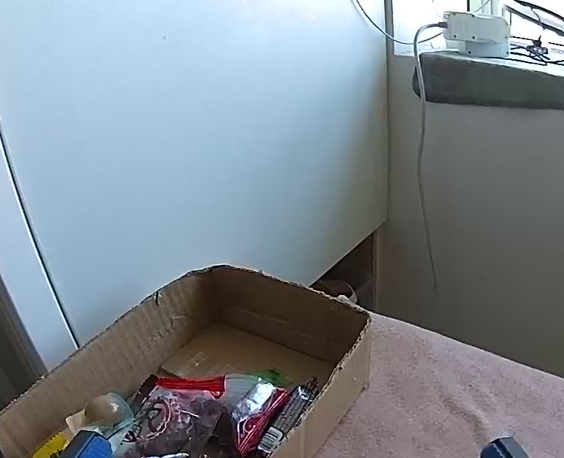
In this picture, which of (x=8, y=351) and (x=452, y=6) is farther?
(x=452, y=6)

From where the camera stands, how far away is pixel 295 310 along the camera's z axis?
1.191ft

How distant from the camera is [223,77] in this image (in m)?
0.47

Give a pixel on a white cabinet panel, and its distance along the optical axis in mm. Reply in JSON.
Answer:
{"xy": [178, 138], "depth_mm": 438}

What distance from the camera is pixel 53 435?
281 mm

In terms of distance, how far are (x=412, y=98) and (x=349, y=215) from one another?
0.23 metres

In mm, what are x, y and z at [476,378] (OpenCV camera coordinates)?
(155, 113, 323)

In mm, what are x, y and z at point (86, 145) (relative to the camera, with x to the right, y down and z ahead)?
(-162, -75, 357)

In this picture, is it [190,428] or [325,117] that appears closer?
[190,428]

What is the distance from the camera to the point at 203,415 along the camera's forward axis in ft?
0.82

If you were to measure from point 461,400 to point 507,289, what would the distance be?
1.630ft

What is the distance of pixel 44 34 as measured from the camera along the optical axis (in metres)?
0.30

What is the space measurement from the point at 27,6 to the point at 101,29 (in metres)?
0.07

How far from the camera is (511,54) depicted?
30.11 inches

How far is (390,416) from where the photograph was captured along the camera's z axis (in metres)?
0.30

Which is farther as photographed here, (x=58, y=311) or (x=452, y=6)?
(x=452, y=6)

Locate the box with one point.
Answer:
[349,353]

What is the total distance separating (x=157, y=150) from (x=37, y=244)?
0.14 m

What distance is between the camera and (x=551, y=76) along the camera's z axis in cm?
57.5
